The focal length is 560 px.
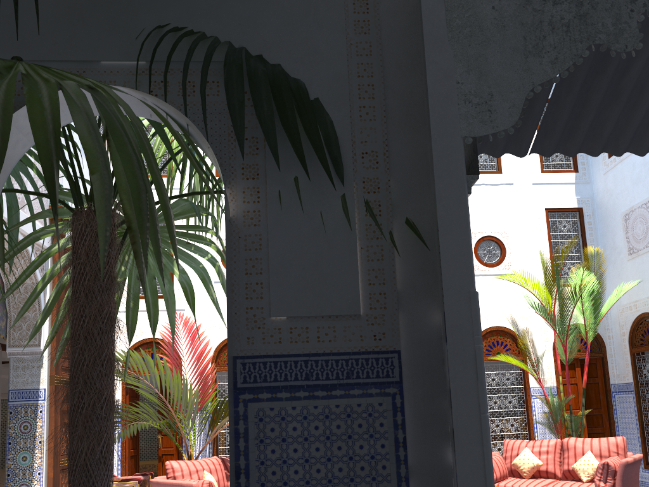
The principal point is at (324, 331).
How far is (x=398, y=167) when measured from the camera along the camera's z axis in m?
1.67

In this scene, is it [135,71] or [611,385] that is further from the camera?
[611,385]

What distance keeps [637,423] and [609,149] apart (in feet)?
14.8

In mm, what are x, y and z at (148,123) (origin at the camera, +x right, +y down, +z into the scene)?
(-1050, -1236, 3313)

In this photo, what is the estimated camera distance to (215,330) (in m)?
6.17

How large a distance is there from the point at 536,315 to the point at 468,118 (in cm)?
551

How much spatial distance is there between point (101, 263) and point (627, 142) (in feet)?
7.69

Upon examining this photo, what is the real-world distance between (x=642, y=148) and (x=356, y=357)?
1.86m

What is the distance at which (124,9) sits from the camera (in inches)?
65.5

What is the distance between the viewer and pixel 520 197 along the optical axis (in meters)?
6.67

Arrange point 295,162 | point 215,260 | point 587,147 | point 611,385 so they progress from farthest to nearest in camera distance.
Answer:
1. point 611,385
2. point 215,260
3. point 587,147
4. point 295,162

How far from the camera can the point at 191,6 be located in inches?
66.1

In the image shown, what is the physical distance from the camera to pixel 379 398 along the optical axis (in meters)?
1.55

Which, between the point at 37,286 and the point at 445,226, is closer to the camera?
the point at 445,226

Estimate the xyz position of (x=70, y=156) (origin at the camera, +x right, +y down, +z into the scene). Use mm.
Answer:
(-871, -598, 1900)

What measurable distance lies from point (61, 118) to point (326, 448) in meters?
1.19

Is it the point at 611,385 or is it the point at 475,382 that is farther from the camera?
the point at 611,385

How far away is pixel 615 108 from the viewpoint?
2328mm

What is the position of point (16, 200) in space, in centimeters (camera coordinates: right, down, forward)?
(-140, -60, 253)

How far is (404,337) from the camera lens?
1599 mm

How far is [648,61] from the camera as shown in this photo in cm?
220

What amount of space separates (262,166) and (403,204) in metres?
0.43

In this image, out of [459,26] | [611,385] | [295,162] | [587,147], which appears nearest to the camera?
[459,26]
